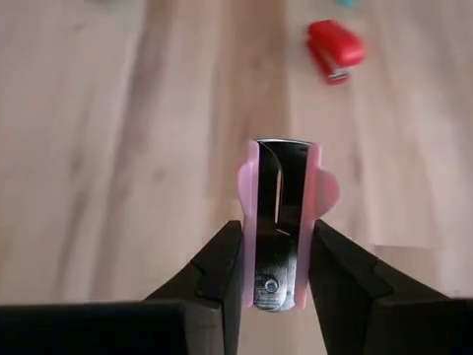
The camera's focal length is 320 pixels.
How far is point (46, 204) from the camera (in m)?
0.139
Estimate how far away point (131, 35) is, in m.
0.181
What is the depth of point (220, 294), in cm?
6.1
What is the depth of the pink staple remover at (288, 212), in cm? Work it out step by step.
Real size ≈ 5.0 cm
Edges: (288, 140), (288, 309)
Size in the image = 309 - 140 = 169 px
Depth = focal length · real size / size in the image = 320 · 5.0 / 169 = 9.5 cm
